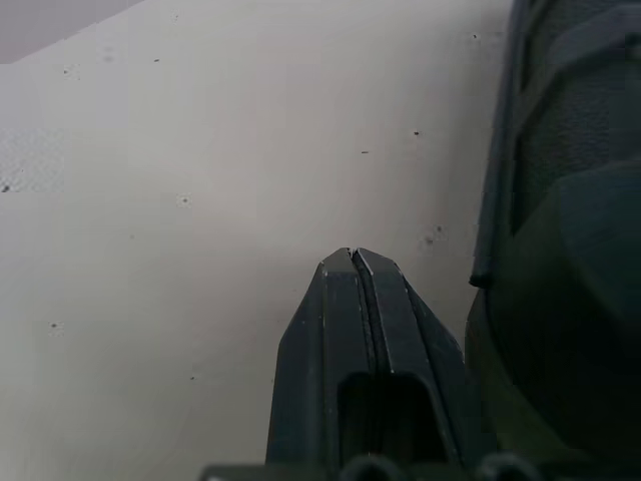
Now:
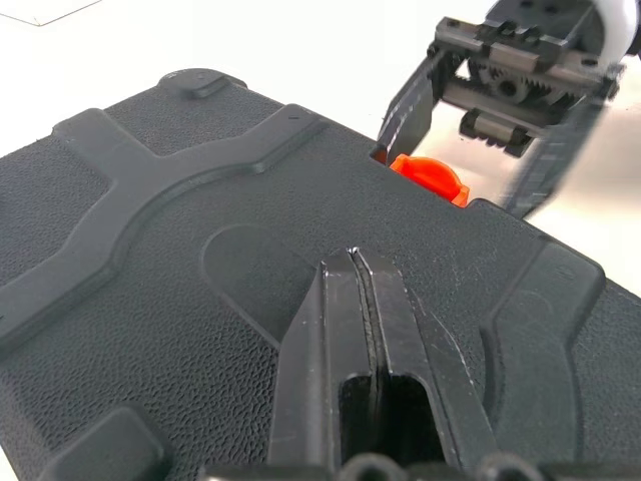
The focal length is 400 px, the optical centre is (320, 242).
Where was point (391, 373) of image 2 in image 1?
on the gripper
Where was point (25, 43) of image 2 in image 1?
out of view
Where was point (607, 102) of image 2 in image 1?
out of view
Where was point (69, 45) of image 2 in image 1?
out of view
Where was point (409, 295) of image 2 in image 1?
on the gripper
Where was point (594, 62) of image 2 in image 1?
out of view
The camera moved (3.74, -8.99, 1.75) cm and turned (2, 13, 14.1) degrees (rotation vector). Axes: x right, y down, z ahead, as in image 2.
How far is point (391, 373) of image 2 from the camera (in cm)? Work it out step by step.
In image 1: it moves with the camera, so can't triangulate
Estimated depth ≈ 5.8 cm
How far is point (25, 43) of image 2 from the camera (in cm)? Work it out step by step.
In image 1: out of view, so can't triangulate
Estimated depth ≈ 29.7 cm
